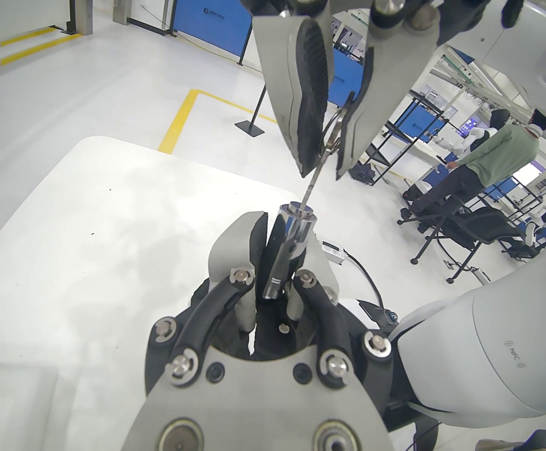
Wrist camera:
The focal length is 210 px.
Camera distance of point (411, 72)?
0.061m
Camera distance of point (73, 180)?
0.381m
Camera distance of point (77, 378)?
0.223m
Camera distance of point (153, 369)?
0.064m
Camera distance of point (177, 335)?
0.073m
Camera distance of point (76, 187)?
0.376m
